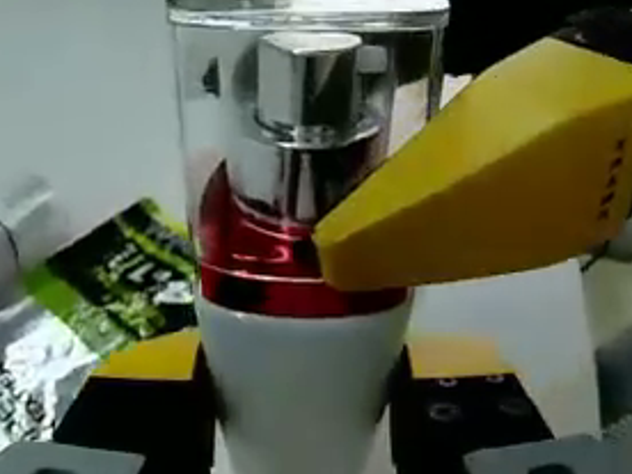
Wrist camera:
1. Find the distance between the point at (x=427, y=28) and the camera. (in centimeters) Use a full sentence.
Along the camera's viewing axis, the point at (x=427, y=28) is 5.8 cm out.
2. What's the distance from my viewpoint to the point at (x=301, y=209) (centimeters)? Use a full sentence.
In this image, the depth of the point at (x=301, y=209) is roughly 6.7 cm.
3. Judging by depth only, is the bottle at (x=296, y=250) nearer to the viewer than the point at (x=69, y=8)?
Yes.
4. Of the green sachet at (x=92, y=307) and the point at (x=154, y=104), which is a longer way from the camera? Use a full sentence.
In terms of distance to the camera, between the green sachet at (x=92, y=307) and the point at (x=154, y=104) the larger belongs to the point at (x=154, y=104).
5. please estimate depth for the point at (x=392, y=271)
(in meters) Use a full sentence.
The range from the camera to the point at (x=392, y=271) is 0.056 m.
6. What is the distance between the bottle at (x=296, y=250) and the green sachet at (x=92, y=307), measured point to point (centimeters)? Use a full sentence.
The straight-line distance between the bottle at (x=296, y=250) and the green sachet at (x=92, y=307) is 17.1 cm.
